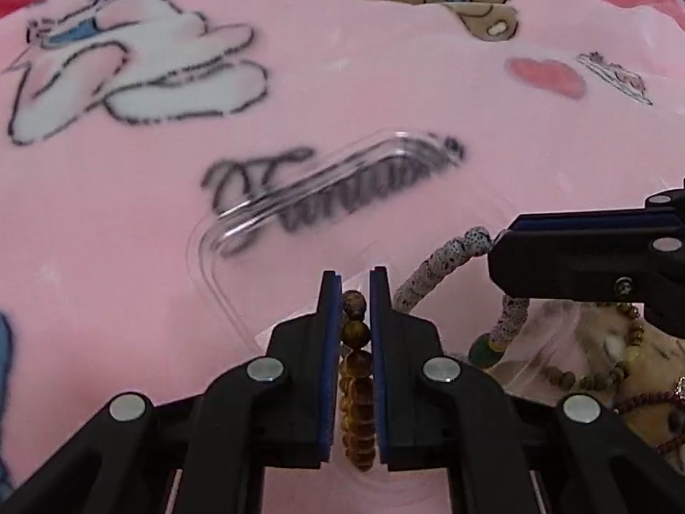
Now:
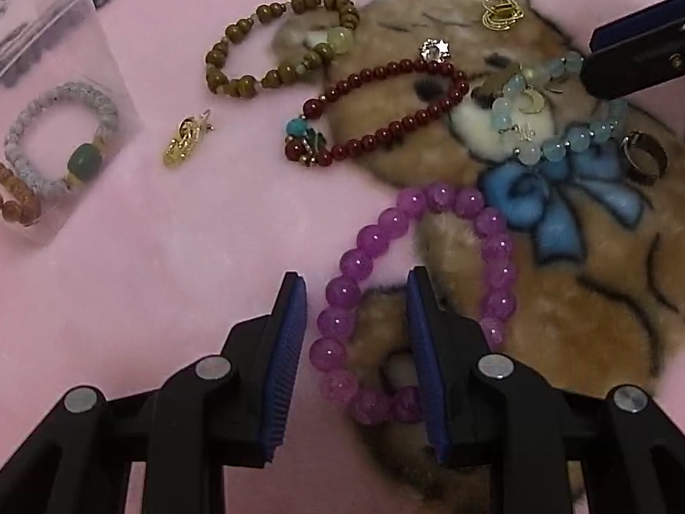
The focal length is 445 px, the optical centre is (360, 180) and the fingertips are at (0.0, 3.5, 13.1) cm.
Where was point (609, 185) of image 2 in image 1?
out of view
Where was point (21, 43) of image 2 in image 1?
[309, 179]
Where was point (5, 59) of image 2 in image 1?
[286, 191]
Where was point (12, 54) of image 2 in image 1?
[296, 188]
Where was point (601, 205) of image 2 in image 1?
out of view
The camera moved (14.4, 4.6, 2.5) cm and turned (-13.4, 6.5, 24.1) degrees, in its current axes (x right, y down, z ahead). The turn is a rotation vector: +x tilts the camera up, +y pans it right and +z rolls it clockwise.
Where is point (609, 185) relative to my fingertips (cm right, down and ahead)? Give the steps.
Match in image 1: out of view, so can't triangulate
Depth by eye ≈ 13.6 cm
Right of the camera ≈ 8.6 cm
Down from the camera ≈ 0.2 cm
Offset = (right, down, depth) - fingertips = (8.6, 0.2, 13.6) - (0.0, 3.5, 13.1) = (8.6, -3.3, 0.5) cm
Between the fingers? no
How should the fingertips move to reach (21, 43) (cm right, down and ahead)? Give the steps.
Match in image 1: (309, 179)
Lens distortion: too large to triangulate
Depth by eye ≈ 20.2 cm
Right of the camera ≈ -20.6 cm
Down from the camera ≈ -8.3 cm
Offset = (right, down, depth) - fingertips = (-20.6, -8.3, 20.2) - (0.0, 3.5, 13.1) = (-20.6, -11.8, 7.1) cm
Between the fingers? no
